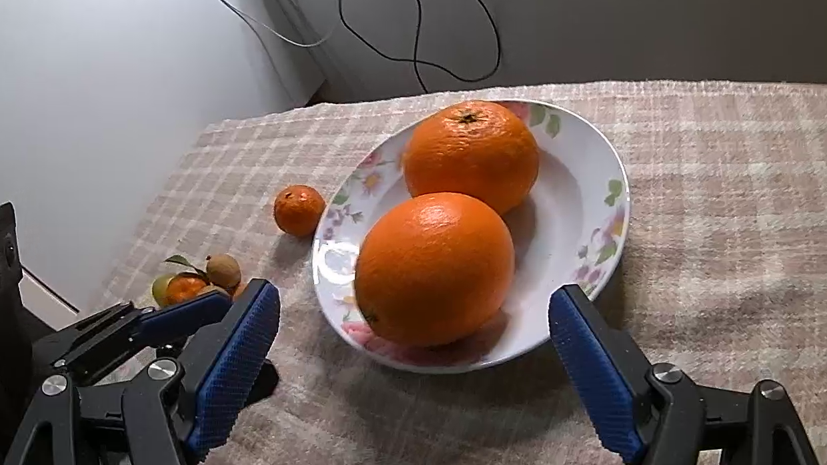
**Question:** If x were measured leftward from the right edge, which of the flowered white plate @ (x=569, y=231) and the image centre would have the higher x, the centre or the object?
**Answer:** the centre

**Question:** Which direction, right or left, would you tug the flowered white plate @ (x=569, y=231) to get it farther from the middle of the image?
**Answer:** right

